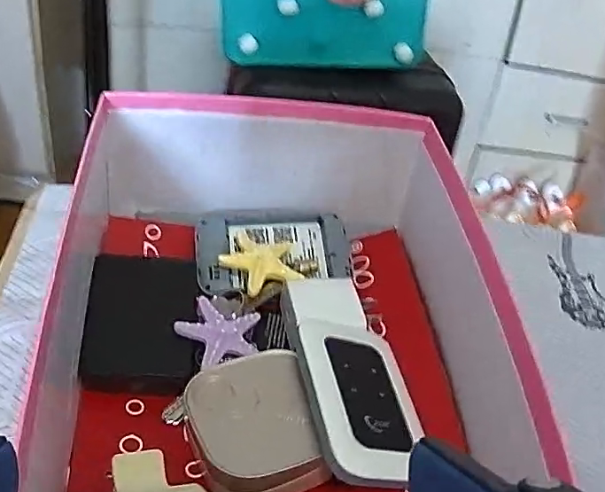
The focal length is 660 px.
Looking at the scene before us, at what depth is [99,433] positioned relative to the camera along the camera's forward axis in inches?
12.76

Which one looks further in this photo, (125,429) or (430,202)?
(430,202)

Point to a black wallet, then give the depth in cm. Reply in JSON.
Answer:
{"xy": [134, 320], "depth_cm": 36.0}

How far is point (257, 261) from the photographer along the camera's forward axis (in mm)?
398

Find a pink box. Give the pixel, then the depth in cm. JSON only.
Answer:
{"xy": [506, 310], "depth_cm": 30.2}

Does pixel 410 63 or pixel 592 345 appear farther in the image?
pixel 410 63

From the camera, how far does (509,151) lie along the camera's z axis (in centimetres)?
132.6

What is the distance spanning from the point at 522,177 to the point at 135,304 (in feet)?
3.838

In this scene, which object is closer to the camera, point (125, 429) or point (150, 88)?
point (125, 429)

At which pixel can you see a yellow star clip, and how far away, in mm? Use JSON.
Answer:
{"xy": [261, 262], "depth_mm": 397}

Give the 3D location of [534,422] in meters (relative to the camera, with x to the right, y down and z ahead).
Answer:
(0.100, 0.072, 0.263)

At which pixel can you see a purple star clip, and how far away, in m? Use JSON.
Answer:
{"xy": [222, 331], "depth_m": 0.356}

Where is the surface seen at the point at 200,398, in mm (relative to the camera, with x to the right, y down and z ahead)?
(-50, 75, 319)

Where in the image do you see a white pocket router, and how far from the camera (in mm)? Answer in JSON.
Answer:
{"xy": [352, 394], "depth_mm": 317}

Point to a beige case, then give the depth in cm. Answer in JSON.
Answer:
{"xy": [253, 421], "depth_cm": 31.1}

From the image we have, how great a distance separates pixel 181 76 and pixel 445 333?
0.913 metres

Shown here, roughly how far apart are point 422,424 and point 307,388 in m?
0.068

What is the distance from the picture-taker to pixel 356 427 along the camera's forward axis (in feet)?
0.980

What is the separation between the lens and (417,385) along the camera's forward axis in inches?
13.99

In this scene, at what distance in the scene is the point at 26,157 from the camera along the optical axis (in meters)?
1.345

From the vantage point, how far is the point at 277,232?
0.433 m

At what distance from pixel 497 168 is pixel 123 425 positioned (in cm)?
117.5

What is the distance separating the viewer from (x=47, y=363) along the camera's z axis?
0.825 feet
